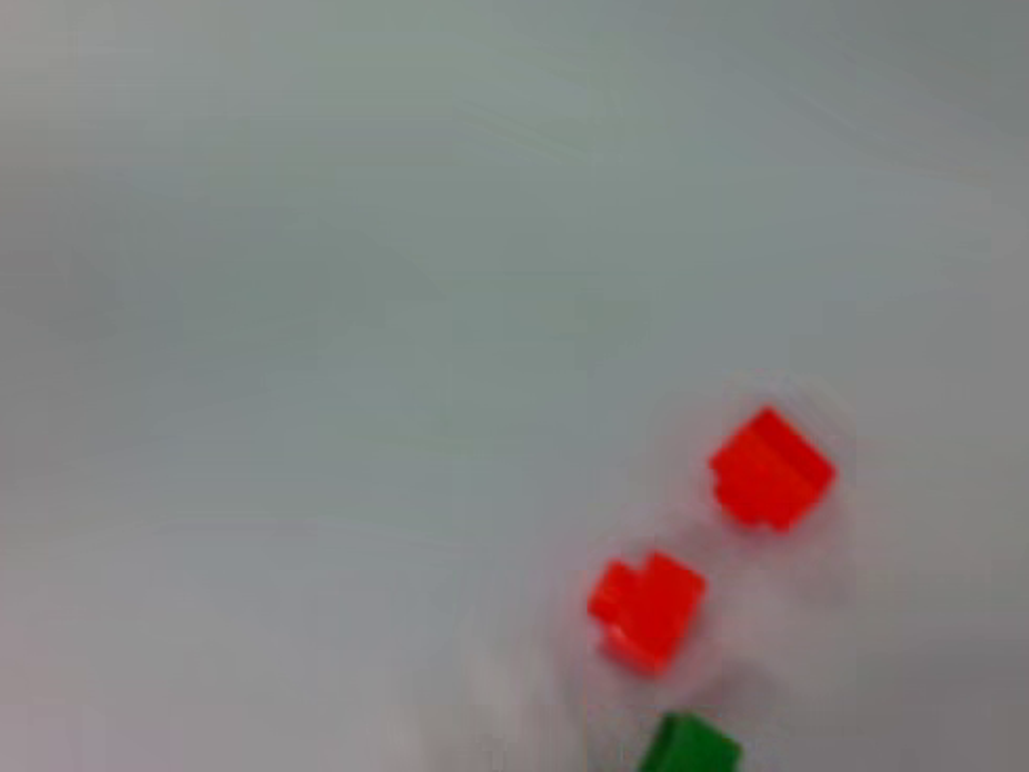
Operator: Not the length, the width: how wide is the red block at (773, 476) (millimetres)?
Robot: My estimate is 15 millimetres.
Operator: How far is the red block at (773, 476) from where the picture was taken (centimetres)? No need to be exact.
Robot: Maybe 20 centimetres.
